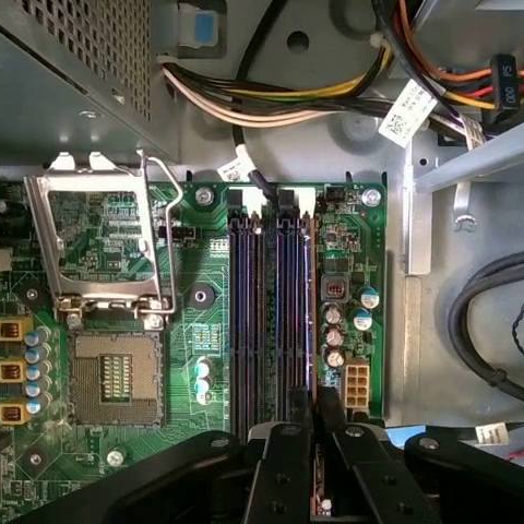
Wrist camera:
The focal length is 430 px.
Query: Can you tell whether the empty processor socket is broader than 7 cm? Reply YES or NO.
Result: NO
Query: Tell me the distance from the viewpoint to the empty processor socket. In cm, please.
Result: approximately 19.1 cm
